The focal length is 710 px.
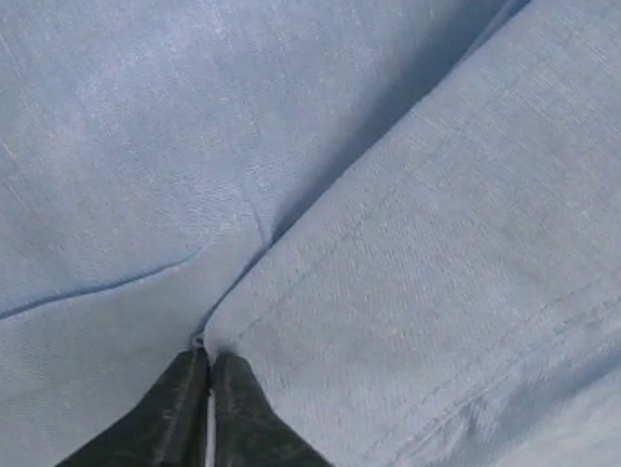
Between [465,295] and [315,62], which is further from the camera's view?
[465,295]

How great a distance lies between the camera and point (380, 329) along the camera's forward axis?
13.9cm

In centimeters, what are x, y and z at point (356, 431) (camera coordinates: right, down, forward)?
(1.0, 4.2, 15.1)

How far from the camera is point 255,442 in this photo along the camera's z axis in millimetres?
92

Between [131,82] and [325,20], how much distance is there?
0.032 metres

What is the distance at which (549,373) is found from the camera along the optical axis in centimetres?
14.5

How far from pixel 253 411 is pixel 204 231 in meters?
0.036

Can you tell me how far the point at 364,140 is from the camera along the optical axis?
12.3 centimetres

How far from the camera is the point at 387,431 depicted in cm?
15.1

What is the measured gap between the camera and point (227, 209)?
125 mm

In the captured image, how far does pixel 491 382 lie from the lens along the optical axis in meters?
0.146

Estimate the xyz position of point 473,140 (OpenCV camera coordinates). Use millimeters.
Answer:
(27, -15, 123)

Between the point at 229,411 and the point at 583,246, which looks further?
the point at 583,246

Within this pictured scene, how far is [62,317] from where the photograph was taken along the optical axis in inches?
5.04

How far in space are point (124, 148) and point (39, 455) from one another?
7.3 centimetres

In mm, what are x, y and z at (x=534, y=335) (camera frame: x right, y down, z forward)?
(43, 20, 141)

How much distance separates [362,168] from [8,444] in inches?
3.61

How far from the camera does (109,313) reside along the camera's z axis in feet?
0.425

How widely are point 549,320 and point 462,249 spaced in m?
0.024

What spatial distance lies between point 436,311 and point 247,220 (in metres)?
0.041

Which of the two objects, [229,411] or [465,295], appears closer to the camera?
[229,411]
